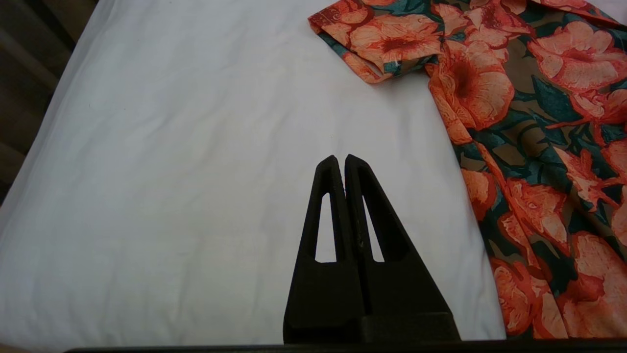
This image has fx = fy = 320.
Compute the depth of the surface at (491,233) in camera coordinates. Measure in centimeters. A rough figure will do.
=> Somewhere near 27 centimeters.
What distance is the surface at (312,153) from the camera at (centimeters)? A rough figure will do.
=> I'd say 32 centimeters.
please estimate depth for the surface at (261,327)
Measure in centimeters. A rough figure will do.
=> About 26 centimeters.
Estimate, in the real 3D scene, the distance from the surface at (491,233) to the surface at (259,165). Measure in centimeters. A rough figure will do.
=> Roughly 22 centimeters in a straight line.
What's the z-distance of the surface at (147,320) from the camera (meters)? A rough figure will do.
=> Somewhere near 0.26 meters.
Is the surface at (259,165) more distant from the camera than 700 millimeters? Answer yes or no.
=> no
